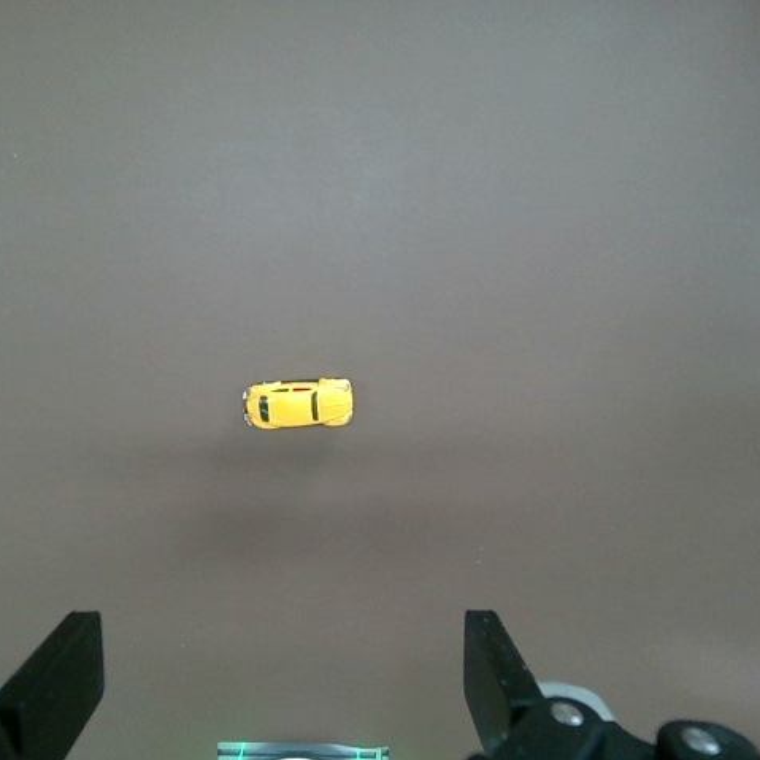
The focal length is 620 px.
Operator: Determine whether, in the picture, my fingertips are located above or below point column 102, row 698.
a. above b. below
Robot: a
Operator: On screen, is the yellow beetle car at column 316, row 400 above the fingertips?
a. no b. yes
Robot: b
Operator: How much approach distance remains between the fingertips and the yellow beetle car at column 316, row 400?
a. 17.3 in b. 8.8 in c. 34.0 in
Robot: a
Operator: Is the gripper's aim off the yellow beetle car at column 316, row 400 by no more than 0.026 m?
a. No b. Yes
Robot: b
